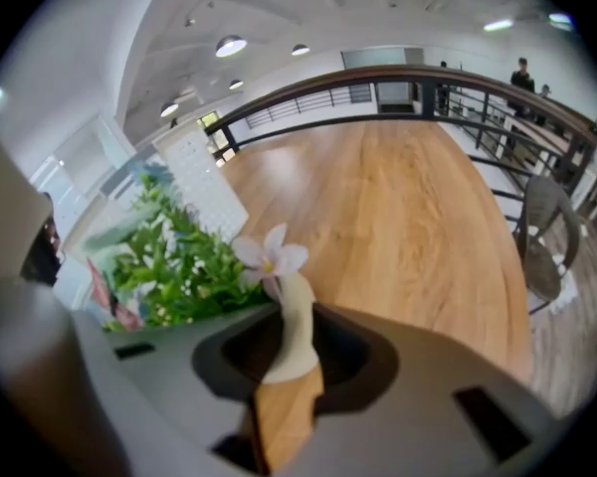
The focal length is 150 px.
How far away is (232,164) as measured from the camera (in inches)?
25.25

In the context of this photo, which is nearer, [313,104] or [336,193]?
[336,193]

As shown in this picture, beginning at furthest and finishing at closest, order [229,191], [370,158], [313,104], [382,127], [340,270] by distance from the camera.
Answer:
[313,104], [382,127], [370,158], [229,191], [340,270]

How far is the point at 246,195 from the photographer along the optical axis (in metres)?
0.398

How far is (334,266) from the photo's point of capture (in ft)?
0.654

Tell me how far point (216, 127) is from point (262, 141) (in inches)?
22.09

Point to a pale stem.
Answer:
(294, 314)

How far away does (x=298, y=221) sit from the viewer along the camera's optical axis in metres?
0.272

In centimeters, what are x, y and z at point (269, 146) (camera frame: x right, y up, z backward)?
(-13.7, 43.2, -61.9)

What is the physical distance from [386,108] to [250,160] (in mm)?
5232

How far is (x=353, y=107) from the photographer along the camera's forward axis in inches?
164.39

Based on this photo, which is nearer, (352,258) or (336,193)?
(352,258)

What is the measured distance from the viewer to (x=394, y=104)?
10.120 ft

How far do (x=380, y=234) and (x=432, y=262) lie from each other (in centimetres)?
8.2

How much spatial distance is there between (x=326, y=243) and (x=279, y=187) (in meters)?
0.219

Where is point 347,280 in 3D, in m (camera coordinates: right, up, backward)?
(0.063, -0.054, -0.182)

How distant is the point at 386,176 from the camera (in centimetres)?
27.1

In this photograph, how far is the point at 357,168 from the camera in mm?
315

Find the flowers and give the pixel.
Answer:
(174, 265)
